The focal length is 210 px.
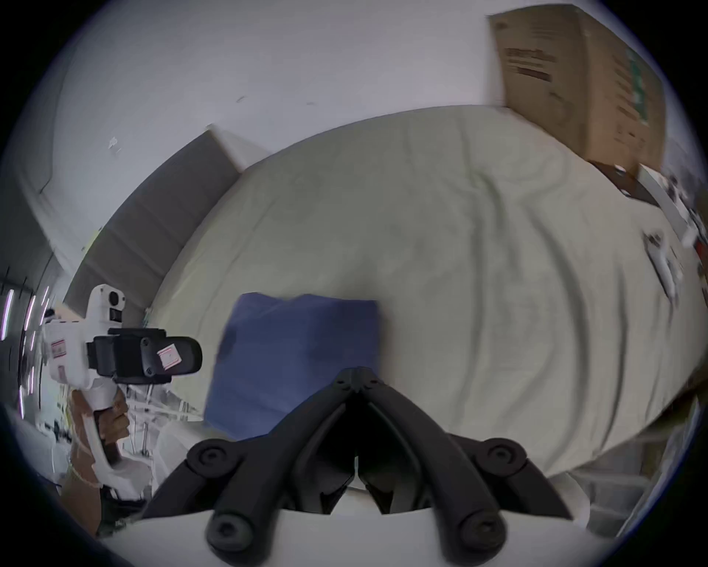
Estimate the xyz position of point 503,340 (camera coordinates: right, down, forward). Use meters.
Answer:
(0.153, 0.057, 0.174)

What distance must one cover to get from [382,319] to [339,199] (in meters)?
0.281

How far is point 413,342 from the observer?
0.690 ft

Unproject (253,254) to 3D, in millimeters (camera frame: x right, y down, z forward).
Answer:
(-214, -63, 409)

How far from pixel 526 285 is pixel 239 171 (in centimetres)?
138.1

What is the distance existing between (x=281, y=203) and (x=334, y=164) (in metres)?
0.191

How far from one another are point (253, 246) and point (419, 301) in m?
0.371

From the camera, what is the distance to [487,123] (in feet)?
1.486

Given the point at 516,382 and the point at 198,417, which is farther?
the point at 198,417

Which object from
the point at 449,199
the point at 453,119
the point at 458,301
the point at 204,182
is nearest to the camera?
the point at 458,301

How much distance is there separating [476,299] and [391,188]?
26.8 cm

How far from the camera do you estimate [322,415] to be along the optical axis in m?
0.064

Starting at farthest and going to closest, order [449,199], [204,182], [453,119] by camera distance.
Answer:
[204,182]
[453,119]
[449,199]

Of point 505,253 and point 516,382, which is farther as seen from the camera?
point 505,253

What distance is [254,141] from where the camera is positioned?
2.998 feet

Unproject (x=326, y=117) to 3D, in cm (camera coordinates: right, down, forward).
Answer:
(-13.4, -80.9, 80.9)

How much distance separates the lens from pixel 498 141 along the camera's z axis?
37.3cm

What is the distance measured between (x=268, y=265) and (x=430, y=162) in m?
0.399

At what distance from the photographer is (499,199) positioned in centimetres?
27.2

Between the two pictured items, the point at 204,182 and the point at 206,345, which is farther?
the point at 204,182

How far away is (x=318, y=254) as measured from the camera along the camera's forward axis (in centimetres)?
33.6

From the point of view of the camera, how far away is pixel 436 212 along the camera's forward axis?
30.1cm

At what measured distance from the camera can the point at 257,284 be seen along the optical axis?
35.0 cm
